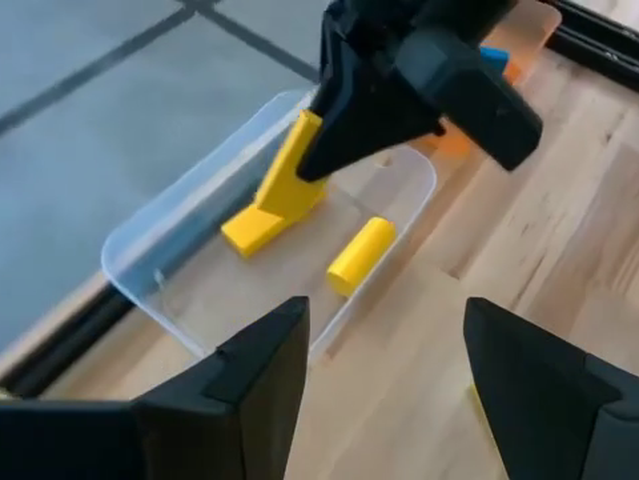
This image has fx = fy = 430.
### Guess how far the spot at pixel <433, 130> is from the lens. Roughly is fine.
about 9 inches

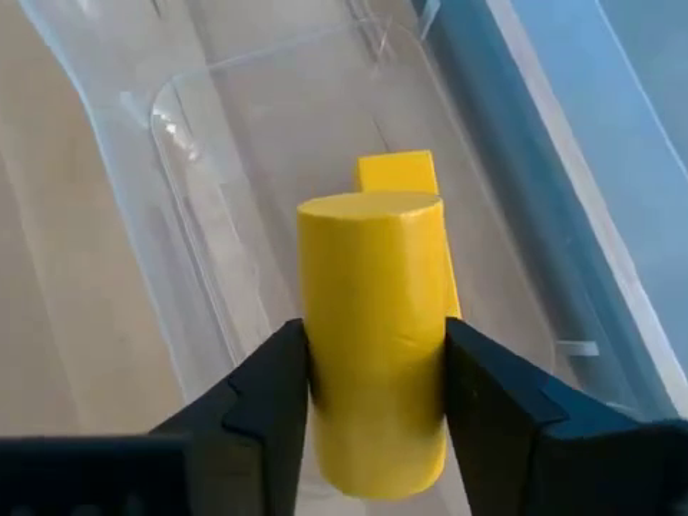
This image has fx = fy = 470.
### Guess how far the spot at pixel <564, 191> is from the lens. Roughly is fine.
about 7 inches

